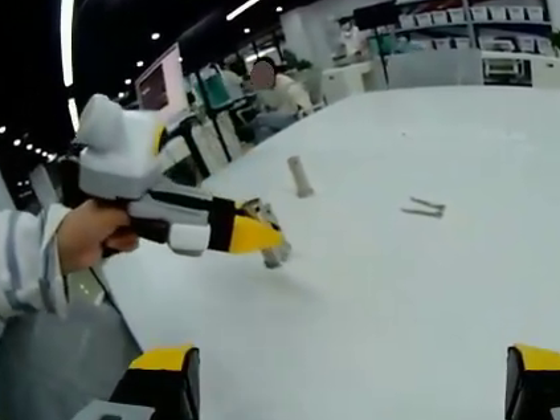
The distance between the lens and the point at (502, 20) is 105.0 in.
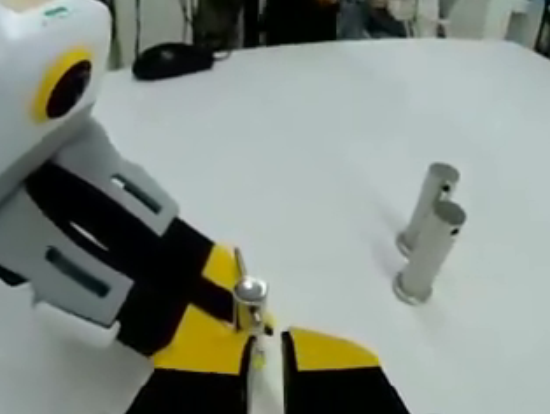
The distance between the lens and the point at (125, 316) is 5.0 in.
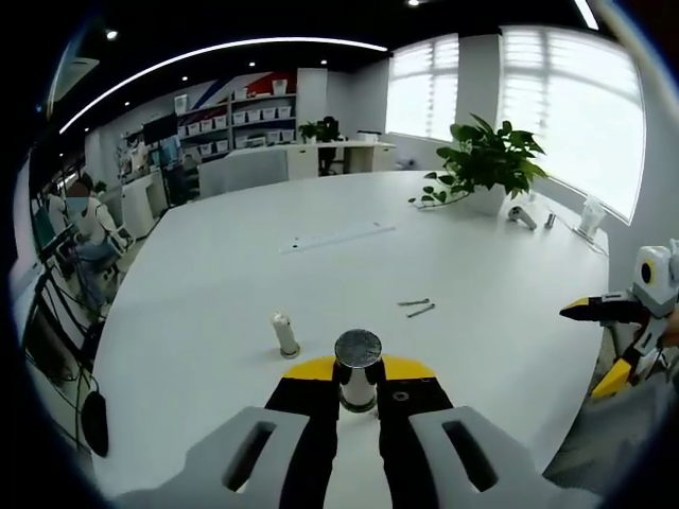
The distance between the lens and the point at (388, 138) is 143.6 in.
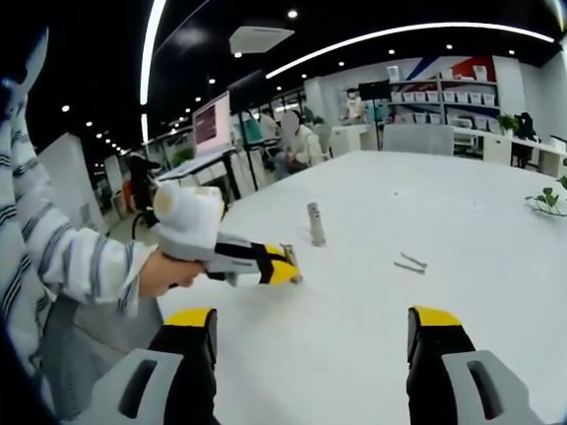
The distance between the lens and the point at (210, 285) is 13.2 in.
